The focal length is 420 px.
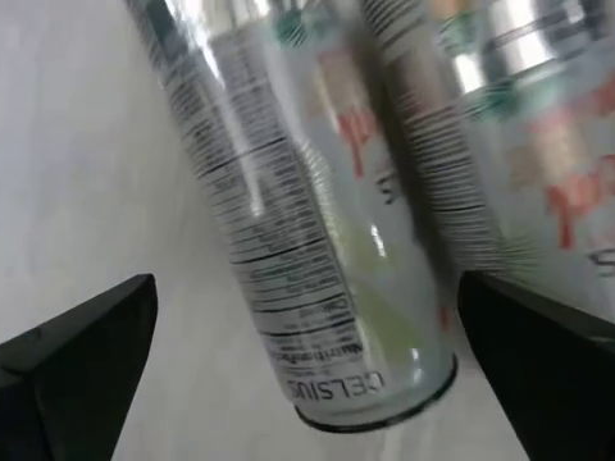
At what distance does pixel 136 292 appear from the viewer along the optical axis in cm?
9.1

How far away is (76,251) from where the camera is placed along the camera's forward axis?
15.8 centimetres

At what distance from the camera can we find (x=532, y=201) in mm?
103

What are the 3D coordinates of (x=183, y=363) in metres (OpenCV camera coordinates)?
(-0.050, 0.053, 0.162)

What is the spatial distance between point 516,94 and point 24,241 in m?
0.17

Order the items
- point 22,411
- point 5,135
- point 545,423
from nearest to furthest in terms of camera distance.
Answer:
point 22,411 < point 545,423 < point 5,135

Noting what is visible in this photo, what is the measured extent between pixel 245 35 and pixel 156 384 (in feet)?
0.45

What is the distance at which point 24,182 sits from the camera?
0.508 feet

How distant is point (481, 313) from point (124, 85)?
14.5cm

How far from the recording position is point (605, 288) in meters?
0.10

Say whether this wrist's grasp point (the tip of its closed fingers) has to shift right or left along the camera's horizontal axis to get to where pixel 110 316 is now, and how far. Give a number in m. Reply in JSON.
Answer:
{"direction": "left", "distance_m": 0.040}

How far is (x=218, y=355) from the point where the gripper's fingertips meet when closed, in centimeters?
7.1

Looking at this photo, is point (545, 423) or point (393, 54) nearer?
point (545, 423)

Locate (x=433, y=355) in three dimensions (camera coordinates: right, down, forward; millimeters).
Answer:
(32, 32, 109)

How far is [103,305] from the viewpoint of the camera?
0.08 metres

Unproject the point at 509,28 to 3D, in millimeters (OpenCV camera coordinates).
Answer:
(45, -46, 97)

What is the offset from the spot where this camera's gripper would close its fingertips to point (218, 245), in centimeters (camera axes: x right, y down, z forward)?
(-3.5, -1.3, 5.0)

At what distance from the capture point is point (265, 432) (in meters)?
0.17

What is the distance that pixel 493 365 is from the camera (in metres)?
0.10

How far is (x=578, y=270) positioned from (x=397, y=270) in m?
0.04

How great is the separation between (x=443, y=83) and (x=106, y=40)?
12.6 cm

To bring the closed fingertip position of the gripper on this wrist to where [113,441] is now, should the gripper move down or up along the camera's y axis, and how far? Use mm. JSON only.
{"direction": "down", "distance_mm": 25}

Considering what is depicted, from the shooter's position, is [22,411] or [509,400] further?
[509,400]

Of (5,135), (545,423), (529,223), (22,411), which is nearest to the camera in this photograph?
(22,411)

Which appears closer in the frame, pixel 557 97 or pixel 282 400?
pixel 557 97

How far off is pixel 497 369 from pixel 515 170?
46 mm

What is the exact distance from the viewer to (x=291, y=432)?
0.541 ft
